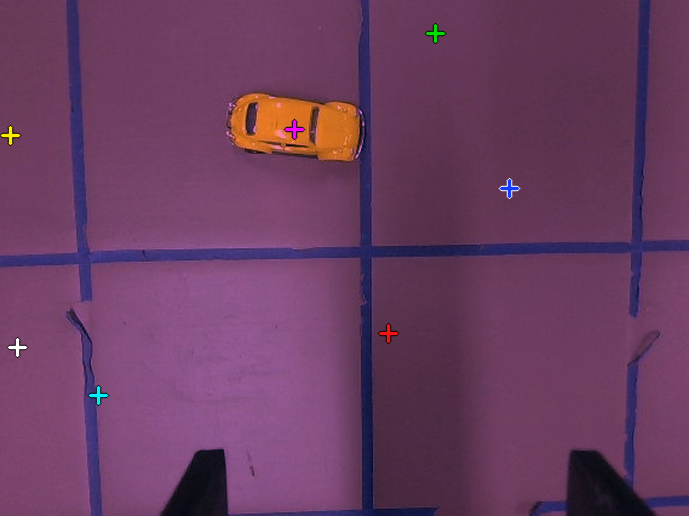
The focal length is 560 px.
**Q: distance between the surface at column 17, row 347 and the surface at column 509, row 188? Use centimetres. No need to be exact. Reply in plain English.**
About 45 centimetres apart.

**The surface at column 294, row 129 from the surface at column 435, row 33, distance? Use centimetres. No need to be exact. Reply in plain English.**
Around 15 centimetres.

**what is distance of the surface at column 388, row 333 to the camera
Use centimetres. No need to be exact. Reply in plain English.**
Approximately 50 centimetres.

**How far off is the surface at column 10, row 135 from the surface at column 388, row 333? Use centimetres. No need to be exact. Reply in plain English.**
Roughly 36 centimetres in a straight line.

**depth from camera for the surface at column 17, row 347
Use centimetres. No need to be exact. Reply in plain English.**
Looks like 49 centimetres.

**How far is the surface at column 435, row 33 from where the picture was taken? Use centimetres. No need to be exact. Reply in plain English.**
The camera is 48 centimetres from the surface at column 435, row 33.

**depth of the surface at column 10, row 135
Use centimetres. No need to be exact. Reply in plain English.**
Somewhere near 47 centimetres.

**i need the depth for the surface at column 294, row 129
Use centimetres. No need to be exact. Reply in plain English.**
Approximately 45 centimetres.

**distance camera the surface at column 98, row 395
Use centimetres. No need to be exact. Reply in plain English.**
Depth: 49 centimetres.

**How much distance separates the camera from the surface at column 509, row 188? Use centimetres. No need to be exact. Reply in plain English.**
49 centimetres from the camera.

